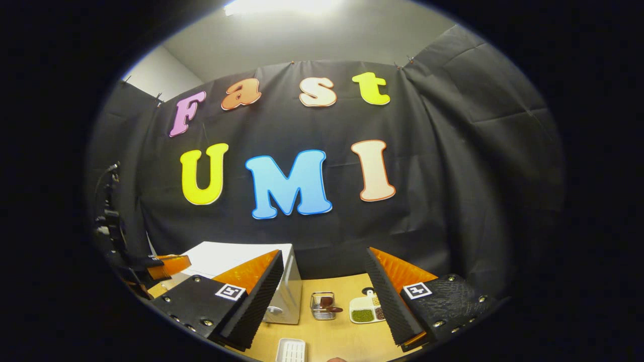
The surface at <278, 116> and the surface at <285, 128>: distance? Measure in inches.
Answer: Best guess: 3.1 inches.
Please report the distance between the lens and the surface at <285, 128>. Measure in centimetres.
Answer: I'd estimate 68.4 centimetres.
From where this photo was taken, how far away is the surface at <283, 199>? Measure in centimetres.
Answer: Estimated at 68.1 centimetres.
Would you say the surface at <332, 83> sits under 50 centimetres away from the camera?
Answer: no
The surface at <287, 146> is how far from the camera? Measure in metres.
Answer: Roughly 0.685 metres.
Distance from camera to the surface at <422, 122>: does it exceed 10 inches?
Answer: yes
